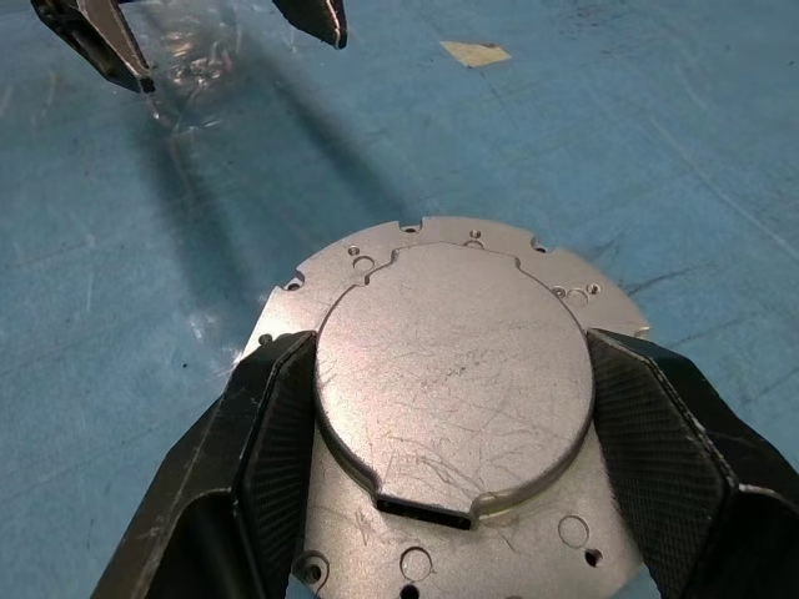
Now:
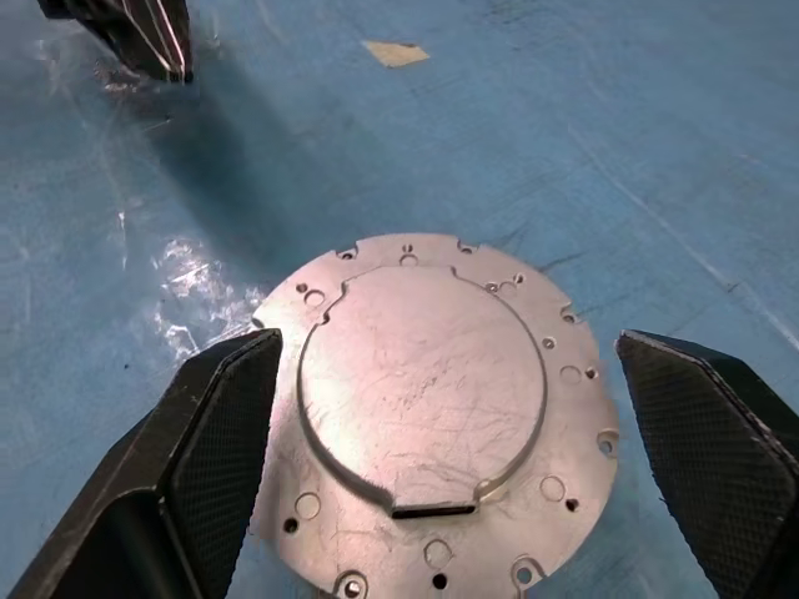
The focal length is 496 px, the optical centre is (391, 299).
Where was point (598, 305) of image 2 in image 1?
[709, 330]
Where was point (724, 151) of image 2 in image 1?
out of view
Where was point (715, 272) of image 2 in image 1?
out of view
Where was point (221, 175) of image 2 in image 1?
[291, 170]
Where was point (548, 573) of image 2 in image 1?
out of view
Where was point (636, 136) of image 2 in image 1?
[744, 146]
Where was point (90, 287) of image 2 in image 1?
[152, 279]
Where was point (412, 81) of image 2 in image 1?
[493, 82]
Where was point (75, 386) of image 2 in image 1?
[131, 382]
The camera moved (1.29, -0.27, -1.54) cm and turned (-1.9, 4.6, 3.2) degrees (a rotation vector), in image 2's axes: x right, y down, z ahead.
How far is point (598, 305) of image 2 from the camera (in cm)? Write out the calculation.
Match in image 1: (709, 330)
Lens distortion: small
Corrected for the turn = (709, 330) rotated by (1.9, -4.6, -3.2) degrees = (656, 297)
Disparity in x = 656 - 598 = 58 px
Pixels from centre = 656 - 391 = 265 px
Depth = (focal length · move right - pixels from centre · move ahead) / disparity = (496 · 1.29 - 265 · (-1.54)) / 58 = (639.84 - (-408.1)) / 58 = 1047.94 / 58 = 18.1 cm
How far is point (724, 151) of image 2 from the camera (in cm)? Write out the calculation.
Match in image 1: out of view, so can't triangulate
Depth by eye ≈ 22.6 cm
